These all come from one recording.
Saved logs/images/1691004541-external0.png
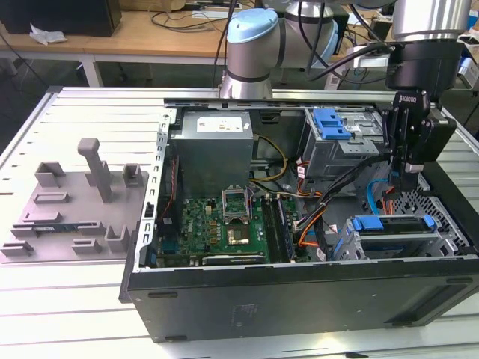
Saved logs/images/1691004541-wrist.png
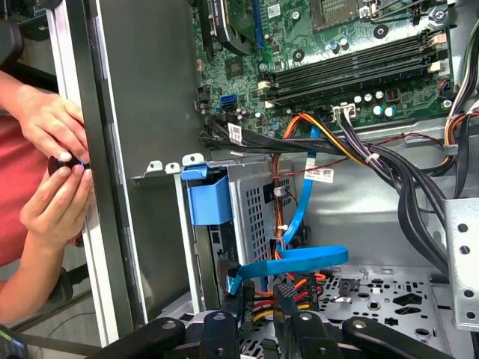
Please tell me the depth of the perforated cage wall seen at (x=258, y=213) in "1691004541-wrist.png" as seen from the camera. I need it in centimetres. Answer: 23.2 centimeters.
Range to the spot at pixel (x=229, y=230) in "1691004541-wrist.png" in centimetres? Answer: 20.3 centimeters.
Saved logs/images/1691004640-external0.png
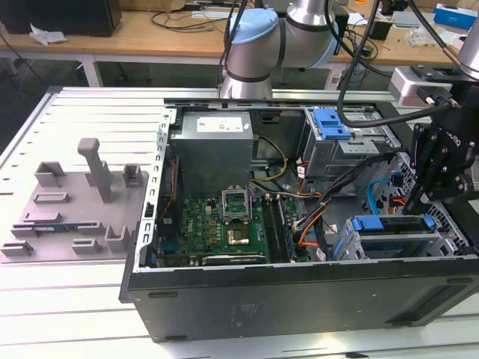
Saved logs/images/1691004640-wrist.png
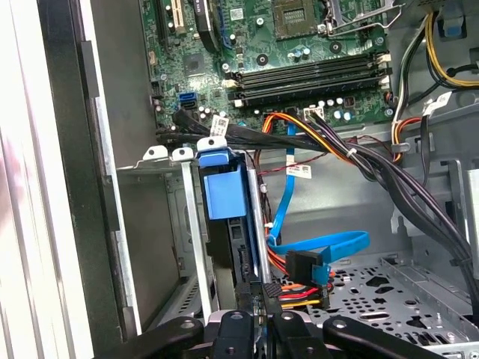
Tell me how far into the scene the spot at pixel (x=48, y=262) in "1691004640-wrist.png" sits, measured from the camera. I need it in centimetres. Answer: 35.5 centimeters.
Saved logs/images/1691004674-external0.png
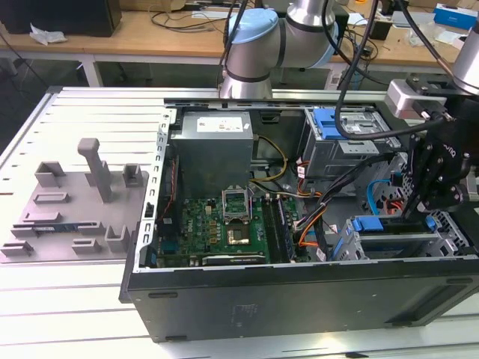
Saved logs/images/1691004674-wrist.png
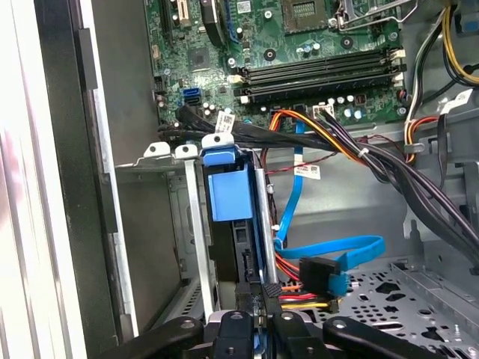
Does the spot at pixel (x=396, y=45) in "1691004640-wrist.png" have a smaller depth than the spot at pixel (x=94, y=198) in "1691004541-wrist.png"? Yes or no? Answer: Yes.
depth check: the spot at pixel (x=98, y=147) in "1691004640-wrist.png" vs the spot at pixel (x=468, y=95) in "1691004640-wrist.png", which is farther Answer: The spot at pixel (x=468, y=95) in "1691004640-wrist.png".
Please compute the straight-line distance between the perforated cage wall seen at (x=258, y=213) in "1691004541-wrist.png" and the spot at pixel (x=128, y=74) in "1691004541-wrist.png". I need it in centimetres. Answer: 15.0 centimeters.
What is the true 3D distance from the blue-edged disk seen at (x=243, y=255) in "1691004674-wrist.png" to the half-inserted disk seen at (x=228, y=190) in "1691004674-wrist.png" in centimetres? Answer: 3.8 centimeters.
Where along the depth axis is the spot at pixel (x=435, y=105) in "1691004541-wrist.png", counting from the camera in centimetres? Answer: 24.9 centimeters.
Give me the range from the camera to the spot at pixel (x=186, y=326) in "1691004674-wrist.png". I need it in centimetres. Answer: 10.6 centimeters.
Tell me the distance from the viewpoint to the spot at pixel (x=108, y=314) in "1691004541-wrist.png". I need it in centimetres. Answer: 50.6 centimeters.
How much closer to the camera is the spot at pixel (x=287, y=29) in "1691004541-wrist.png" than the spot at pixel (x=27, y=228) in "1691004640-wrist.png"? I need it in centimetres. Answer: 5.6 centimeters.
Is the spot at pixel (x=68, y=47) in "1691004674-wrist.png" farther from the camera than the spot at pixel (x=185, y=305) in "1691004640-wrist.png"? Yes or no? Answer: No.
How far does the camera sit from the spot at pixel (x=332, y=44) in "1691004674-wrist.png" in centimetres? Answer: 28.8 centimeters.
